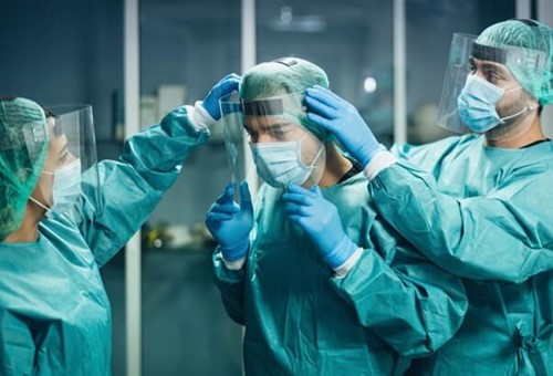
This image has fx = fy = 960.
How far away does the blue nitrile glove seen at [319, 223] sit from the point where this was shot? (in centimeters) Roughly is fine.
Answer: Looks like 182 cm.
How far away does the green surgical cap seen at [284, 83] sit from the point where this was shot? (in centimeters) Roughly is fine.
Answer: Looks like 187 cm.
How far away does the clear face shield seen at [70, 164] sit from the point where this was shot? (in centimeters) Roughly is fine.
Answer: Looks like 188 cm.
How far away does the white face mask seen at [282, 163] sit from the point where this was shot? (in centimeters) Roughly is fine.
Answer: Looks like 189 cm.
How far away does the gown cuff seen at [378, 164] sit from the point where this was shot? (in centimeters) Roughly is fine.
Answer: Looks like 184 cm.
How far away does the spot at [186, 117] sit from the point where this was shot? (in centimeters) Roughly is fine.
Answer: Looks like 216 cm.
